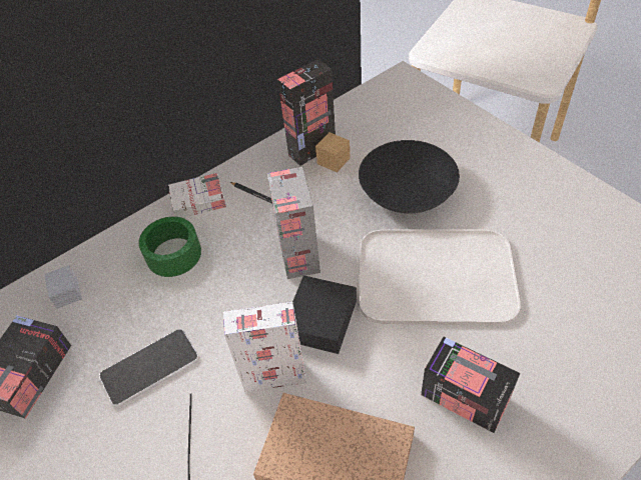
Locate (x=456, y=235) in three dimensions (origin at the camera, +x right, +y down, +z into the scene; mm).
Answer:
(243, -8, 1106)

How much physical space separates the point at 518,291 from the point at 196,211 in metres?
0.599

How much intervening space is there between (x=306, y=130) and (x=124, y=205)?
0.473m

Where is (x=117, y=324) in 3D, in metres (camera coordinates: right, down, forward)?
(-0.339, 0.142, 1.035)

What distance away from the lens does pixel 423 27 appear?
2.684m

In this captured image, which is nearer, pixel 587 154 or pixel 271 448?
pixel 271 448

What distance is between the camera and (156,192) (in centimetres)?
142.3

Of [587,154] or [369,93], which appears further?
[587,154]

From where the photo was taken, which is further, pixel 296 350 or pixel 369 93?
pixel 369 93

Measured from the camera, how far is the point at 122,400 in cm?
93.8

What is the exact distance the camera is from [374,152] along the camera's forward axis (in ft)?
3.918

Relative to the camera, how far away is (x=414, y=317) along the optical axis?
3.293 feet

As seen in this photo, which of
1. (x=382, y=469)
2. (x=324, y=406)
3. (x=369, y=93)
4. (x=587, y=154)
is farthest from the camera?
(x=587, y=154)

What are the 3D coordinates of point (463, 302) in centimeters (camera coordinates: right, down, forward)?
(23.4, 10.3, 101.6)

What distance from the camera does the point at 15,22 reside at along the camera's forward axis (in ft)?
3.310

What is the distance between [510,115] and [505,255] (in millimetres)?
1359

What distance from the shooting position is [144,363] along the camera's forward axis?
0.976 m

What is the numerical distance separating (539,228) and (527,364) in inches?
10.99

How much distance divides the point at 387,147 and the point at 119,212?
0.619 meters

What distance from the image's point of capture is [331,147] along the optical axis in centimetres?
120.8

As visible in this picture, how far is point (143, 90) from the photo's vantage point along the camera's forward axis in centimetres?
124.1

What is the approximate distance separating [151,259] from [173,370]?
0.204m

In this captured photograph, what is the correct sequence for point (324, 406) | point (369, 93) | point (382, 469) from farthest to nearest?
point (369, 93)
point (324, 406)
point (382, 469)
